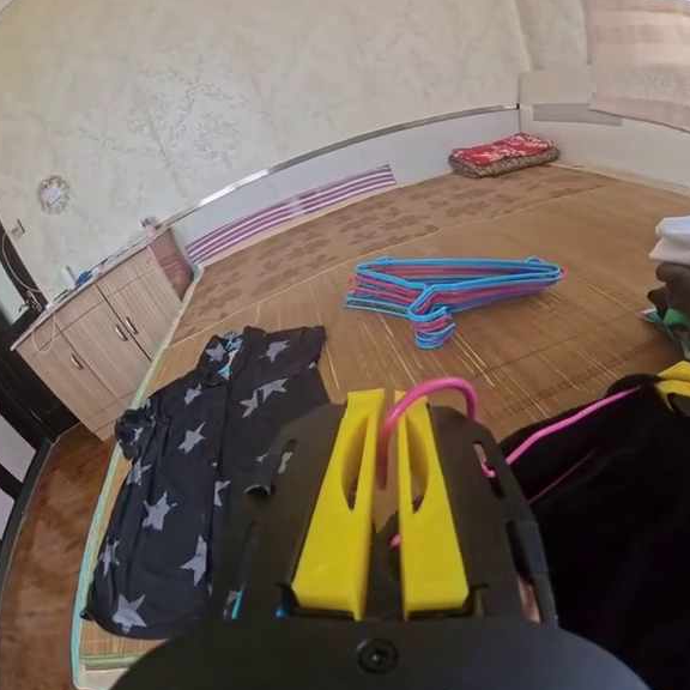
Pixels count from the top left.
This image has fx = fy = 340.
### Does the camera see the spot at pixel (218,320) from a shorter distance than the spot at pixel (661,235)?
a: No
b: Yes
a

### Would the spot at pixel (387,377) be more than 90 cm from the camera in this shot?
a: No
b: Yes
a

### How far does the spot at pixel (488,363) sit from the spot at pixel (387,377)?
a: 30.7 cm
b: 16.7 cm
b

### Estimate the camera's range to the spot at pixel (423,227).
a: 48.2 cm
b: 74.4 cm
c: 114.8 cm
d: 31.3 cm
c

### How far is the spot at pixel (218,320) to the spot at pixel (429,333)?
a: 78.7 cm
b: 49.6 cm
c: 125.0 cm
a

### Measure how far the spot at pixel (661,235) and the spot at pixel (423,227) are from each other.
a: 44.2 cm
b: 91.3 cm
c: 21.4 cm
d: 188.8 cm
b

